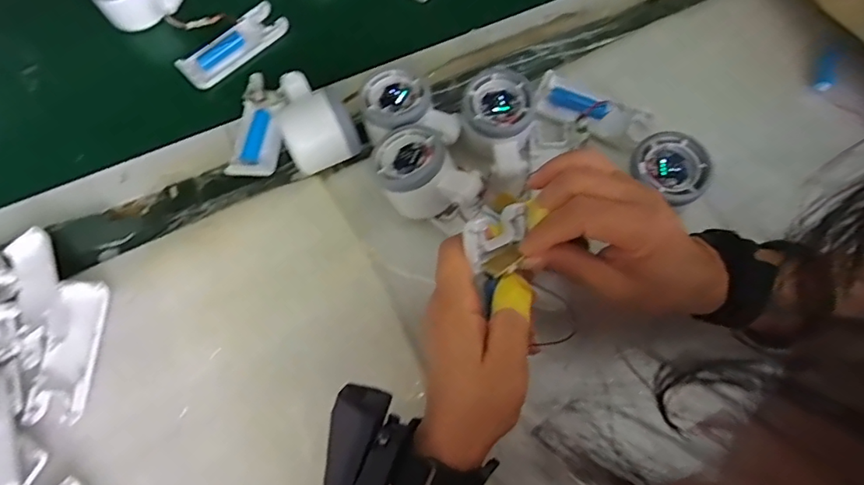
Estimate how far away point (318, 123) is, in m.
0.423
